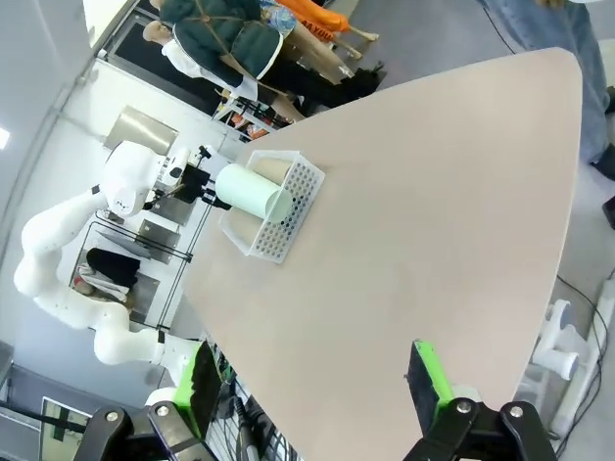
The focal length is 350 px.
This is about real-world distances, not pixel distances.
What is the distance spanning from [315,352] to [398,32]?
279.6cm

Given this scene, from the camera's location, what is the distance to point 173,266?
4223mm

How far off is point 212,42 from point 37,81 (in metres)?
1.965

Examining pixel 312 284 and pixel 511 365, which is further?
pixel 312 284

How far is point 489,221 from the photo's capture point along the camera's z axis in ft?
1.109

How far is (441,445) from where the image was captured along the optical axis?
0.077m

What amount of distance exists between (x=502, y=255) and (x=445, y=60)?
2004mm

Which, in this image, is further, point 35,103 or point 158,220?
point 158,220

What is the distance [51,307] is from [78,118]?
3.642m

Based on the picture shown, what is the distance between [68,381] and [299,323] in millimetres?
4698

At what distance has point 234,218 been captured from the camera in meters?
0.777

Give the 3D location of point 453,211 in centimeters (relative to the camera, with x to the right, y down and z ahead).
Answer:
(16.7, -2.2, 38.3)

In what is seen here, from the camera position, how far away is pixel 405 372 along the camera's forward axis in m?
0.345

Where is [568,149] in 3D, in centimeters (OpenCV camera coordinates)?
(26.2, -8.5, 28.3)

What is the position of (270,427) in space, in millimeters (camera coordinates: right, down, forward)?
(-83, 439, 706)

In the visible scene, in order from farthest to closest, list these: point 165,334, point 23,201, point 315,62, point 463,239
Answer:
point 23,201, point 315,62, point 165,334, point 463,239

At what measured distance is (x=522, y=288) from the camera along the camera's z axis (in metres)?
0.278

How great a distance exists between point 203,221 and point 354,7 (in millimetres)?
3235

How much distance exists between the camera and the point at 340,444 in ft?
1.201

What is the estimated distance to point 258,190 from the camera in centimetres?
62.7

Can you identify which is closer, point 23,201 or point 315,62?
point 315,62

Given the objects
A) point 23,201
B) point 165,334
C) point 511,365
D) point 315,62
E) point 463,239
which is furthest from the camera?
point 23,201

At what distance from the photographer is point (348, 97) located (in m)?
2.312
